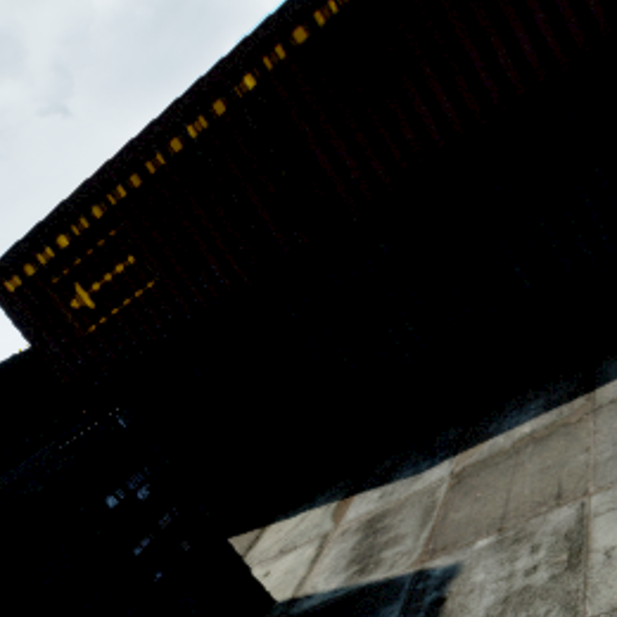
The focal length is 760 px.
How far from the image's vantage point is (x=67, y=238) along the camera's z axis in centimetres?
1322

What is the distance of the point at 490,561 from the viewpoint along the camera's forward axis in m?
6.69

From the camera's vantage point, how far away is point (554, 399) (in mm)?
9665

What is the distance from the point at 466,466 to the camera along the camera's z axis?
937cm

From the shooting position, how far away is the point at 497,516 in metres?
7.49

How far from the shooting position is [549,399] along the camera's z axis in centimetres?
978

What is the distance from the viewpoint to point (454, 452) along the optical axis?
1016cm

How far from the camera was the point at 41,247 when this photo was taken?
1344 centimetres

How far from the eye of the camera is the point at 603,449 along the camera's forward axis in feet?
24.3

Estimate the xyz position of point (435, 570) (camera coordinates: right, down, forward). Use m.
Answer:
(1.27, 2.64, 7.19)

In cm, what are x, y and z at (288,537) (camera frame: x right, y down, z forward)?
(-31, 351, 1118)
